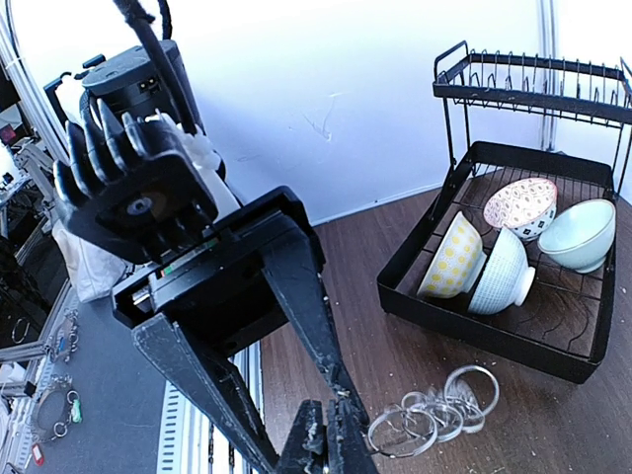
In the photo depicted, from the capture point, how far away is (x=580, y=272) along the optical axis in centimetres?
35.1

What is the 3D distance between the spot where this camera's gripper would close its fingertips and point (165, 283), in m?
0.084

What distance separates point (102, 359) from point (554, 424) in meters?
0.697

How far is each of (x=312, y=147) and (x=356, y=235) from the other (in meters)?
0.188

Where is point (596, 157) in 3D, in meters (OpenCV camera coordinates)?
(0.562, -0.156, 0.509)

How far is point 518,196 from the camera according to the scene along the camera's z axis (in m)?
0.439

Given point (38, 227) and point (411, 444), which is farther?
point (38, 227)

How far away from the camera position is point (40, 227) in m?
3.002

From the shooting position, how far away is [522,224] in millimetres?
387

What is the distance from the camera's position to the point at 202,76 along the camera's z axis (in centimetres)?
51.6

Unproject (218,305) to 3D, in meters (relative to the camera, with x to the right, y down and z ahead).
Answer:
(-0.045, 0.032, 0.142)

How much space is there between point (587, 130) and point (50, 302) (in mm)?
3232

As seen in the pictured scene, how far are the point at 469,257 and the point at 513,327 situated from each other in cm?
11.8

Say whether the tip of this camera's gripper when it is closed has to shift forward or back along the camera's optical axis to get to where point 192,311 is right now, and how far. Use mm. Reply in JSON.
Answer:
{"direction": "forward", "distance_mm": 43}

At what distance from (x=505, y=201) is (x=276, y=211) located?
0.428 m

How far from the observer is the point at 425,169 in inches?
26.31

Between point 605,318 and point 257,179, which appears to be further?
point 257,179

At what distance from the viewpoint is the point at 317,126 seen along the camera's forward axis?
0.601 metres

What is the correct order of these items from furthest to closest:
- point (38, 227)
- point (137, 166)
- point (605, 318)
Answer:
point (38, 227) → point (605, 318) → point (137, 166)

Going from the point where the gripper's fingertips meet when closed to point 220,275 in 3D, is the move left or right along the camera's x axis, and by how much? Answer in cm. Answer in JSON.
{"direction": "left", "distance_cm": 4.2}

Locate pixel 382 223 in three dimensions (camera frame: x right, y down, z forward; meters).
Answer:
(0.111, -0.019, 0.592)

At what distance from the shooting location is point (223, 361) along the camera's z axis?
15.2 centimetres

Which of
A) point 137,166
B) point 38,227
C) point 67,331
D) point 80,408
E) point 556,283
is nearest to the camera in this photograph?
point 137,166

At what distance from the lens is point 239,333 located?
0.163 metres

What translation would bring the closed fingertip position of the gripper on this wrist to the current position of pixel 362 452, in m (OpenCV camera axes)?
(0.008, -0.006, -0.029)

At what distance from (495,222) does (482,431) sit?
27.7 centimetres
